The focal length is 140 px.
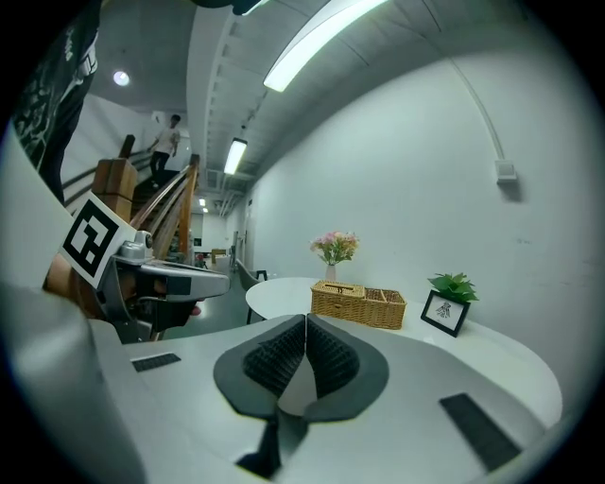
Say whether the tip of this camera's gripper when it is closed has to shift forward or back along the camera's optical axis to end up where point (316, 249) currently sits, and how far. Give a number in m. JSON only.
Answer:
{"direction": "forward", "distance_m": 0.657}

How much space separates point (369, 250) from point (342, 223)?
11.26 inches

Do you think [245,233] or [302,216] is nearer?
[302,216]

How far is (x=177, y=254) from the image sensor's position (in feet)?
5.146

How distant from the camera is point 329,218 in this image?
112.2 cm

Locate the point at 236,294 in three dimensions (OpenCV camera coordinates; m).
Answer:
(-1.182, 0.883, 2.248)

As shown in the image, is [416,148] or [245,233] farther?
[245,233]

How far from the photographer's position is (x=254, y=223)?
2856mm

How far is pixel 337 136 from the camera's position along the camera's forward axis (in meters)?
1.075

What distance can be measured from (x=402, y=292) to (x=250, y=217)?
3.277 meters

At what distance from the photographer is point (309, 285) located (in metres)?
0.803

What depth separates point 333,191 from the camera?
1.104 meters

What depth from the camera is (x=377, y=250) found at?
0.780 metres

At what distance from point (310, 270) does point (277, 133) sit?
2.285 meters

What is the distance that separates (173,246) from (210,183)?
7.912 feet

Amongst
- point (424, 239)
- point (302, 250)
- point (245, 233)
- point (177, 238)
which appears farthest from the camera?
point (245, 233)

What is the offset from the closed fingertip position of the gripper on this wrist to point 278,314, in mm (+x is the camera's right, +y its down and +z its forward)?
(-89, 197, 361)

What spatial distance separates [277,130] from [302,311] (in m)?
2.604

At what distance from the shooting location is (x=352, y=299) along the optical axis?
0.439m

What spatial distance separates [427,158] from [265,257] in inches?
87.87

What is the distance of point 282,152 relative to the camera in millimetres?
2010

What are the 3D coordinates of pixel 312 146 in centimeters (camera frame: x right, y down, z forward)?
(7.2, -104.7, 137.3)

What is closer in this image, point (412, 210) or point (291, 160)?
point (412, 210)

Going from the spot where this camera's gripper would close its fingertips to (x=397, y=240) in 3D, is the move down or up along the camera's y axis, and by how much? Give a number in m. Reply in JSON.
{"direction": "up", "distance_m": 0.066}

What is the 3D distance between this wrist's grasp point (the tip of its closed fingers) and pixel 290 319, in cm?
0.9

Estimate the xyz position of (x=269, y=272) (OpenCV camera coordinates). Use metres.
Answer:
(-0.524, 0.435, 2.039)

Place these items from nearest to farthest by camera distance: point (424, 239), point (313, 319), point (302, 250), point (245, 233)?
point (313, 319) < point (424, 239) < point (302, 250) < point (245, 233)
